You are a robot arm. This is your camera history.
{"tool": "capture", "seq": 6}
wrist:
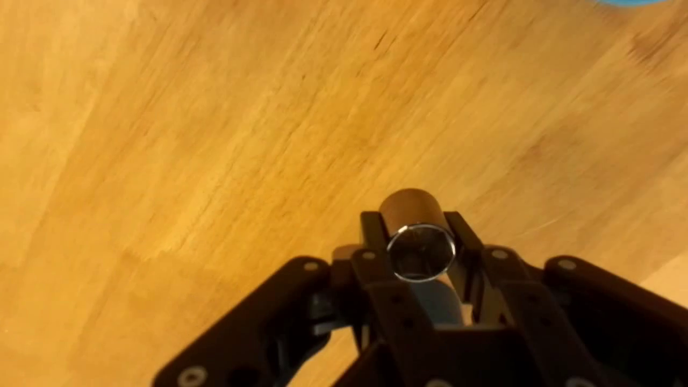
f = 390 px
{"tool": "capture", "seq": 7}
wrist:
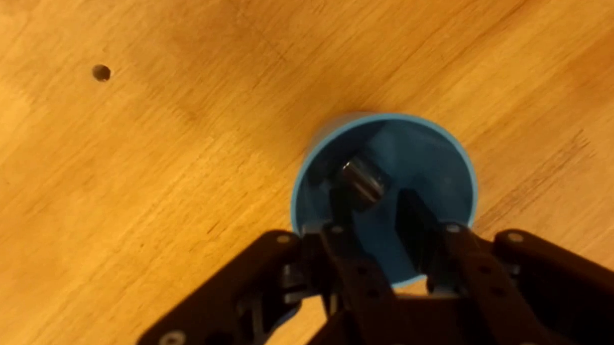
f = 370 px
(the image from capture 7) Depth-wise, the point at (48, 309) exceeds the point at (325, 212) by 2.1 inches.
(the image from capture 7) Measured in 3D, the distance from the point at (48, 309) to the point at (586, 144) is 14.7 inches.
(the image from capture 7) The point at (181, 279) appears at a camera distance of 9.9 inches.
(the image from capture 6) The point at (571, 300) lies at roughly 4.6 inches from the camera.
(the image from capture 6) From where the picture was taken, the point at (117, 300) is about 12.0 inches away.
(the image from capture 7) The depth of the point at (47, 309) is 10.0 inches.
